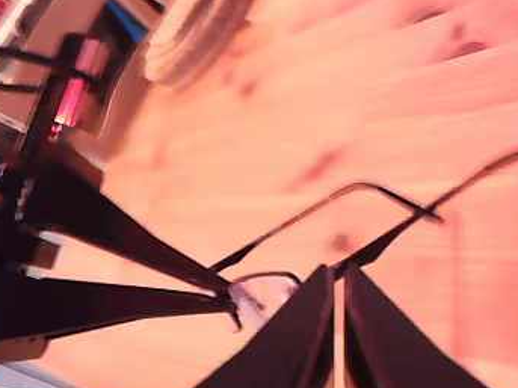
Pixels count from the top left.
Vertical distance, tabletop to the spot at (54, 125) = 0.190m
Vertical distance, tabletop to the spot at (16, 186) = 0.192m
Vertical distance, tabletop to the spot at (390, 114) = 0.000m
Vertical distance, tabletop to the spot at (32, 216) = 0.185m
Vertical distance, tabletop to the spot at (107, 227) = 0.160m
